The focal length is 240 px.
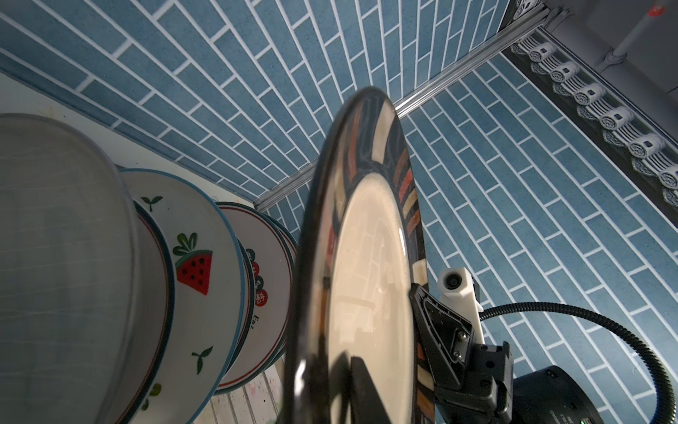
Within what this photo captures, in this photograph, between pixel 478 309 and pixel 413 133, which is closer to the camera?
pixel 478 309

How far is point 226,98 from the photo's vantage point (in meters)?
0.473

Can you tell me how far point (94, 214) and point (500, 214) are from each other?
729 mm

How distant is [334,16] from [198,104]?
29.8 centimetres

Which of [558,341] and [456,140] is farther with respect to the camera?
[456,140]

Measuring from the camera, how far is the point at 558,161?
57.7 cm

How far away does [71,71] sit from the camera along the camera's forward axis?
0.342 metres

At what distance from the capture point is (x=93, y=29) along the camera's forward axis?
31.7cm

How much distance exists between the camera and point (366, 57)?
0.534 meters

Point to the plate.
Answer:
(370, 279)

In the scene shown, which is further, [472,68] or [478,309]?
[472,68]

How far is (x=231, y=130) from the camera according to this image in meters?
0.541

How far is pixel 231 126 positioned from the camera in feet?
1.744

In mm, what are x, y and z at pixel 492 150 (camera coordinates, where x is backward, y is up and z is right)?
(-629, 201, 433)

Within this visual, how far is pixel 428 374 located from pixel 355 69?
57.8 cm

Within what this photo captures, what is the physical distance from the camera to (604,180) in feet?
1.780

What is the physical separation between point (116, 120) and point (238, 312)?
0.464 m

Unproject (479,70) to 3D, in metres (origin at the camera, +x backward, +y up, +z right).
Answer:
(-0.679, 0.431, 0.429)
